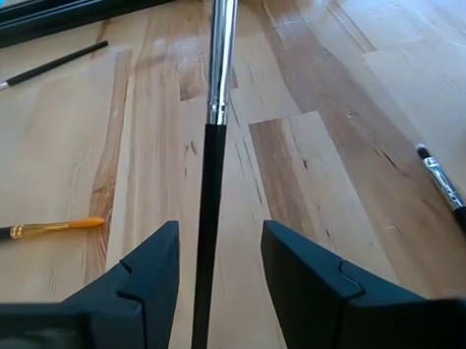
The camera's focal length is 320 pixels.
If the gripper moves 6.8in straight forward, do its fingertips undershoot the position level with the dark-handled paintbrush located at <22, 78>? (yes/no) Yes
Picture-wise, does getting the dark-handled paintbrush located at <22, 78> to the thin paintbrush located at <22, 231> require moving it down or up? Down
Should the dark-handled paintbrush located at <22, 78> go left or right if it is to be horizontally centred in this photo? Right
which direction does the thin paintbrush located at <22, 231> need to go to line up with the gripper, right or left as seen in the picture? Right
